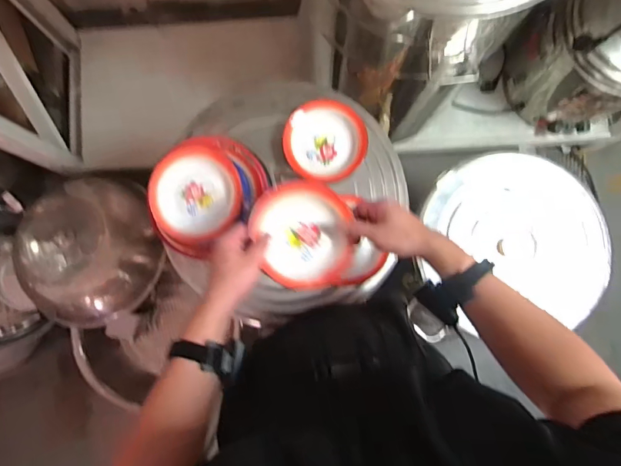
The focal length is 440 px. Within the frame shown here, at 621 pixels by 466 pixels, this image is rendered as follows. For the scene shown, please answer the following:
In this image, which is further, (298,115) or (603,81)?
(603,81)

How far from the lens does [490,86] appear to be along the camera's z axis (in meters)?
1.536

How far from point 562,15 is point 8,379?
207.4cm

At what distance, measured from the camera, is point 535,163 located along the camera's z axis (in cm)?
109.2

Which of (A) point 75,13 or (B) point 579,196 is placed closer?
(B) point 579,196

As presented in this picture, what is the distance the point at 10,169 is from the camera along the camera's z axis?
1505 millimetres

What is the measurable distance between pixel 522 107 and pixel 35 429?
2.048 metres

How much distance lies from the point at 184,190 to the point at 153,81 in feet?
3.559

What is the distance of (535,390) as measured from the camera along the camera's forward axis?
1.591 feet

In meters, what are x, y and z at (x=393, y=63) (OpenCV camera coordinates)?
(0.181, -0.370, 0.955)

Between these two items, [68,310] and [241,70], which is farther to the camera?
[241,70]

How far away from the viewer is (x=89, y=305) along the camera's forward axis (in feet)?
4.693

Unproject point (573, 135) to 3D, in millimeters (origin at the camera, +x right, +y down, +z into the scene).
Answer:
(908, -335, 1520)

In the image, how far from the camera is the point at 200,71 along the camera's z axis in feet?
5.428

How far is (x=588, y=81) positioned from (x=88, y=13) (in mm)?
1779

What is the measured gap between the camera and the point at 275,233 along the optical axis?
0.631 metres

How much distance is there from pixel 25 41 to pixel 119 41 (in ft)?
1.150

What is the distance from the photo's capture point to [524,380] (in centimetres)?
49.6

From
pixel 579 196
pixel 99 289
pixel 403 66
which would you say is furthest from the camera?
pixel 99 289

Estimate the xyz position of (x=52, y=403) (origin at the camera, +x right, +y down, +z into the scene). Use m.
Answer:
(-0.926, 0.610, 1.544)

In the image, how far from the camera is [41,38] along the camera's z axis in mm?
1612

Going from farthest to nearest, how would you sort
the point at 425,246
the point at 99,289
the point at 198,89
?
1. the point at 198,89
2. the point at 99,289
3. the point at 425,246

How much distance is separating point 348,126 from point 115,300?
105.9 cm
